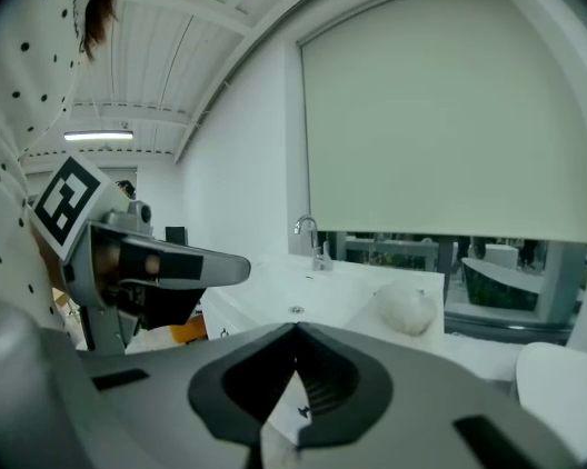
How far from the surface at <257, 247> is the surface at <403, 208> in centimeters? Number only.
97.5
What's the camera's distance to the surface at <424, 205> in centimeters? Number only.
64.7
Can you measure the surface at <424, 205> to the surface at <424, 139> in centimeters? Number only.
31.4
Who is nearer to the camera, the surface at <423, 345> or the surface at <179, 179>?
surface at <423, 345>
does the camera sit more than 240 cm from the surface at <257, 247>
Nope
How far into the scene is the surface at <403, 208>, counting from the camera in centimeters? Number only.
71.4
